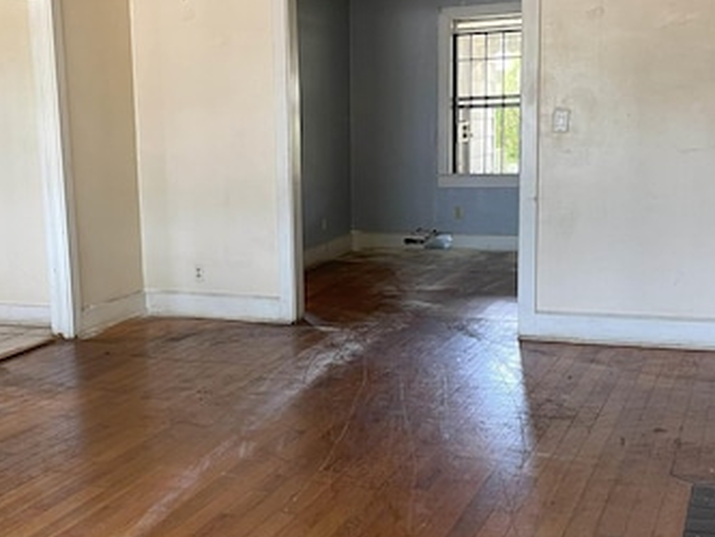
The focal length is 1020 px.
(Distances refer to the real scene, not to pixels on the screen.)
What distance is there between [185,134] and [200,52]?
1.75 ft

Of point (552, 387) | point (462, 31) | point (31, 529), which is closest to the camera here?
point (31, 529)

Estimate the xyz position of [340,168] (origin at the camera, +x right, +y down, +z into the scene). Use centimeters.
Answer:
(-17, -94, 980)

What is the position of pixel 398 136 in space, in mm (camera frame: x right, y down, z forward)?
(374, -1257, 9946)

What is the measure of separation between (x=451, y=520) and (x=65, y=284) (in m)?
3.49

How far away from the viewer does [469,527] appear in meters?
3.33

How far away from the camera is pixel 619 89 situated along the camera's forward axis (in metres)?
5.69

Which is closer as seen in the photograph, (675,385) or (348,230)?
(675,385)

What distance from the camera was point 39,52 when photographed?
5875 millimetres

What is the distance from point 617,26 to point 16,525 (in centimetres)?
403

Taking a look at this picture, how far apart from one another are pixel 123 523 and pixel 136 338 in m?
2.95

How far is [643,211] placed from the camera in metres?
5.73

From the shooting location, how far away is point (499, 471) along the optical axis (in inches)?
152

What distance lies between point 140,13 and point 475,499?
4.34 metres

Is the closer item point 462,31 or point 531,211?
point 531,211

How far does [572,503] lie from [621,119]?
2764mm

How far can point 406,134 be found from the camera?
9.92m

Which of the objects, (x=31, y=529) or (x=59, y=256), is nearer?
(x=31, y=529)

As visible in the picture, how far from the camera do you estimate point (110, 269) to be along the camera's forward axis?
6.54 metres

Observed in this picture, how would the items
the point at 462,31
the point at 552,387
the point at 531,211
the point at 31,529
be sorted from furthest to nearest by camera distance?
the point at 462,31 > the point at 531,211 > the point at 552,387 > the point at 31,529

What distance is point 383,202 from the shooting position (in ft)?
33.0

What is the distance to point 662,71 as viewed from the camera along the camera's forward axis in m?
5.60

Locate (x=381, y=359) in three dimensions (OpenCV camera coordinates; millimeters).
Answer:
(122, 495, 5581)
